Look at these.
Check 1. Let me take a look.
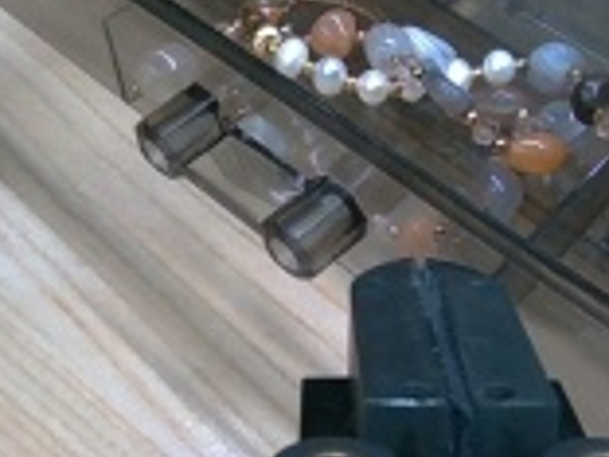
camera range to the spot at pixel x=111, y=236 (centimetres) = 17
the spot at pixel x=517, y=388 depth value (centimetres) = 8
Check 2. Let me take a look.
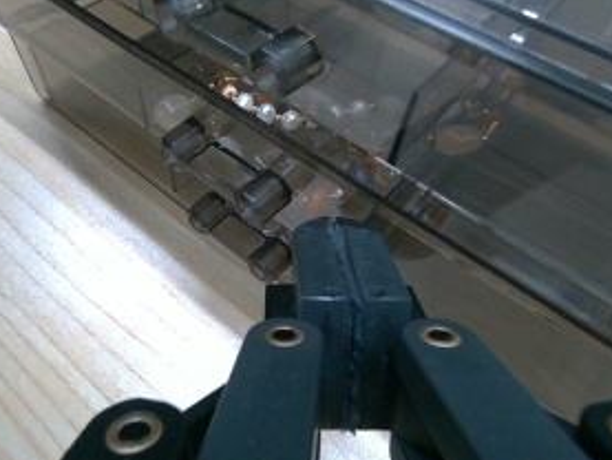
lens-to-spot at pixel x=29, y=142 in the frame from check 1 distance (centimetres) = 19
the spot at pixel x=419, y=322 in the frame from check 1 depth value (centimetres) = 9
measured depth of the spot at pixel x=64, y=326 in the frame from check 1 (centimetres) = 16
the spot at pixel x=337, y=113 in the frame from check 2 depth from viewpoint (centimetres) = 9
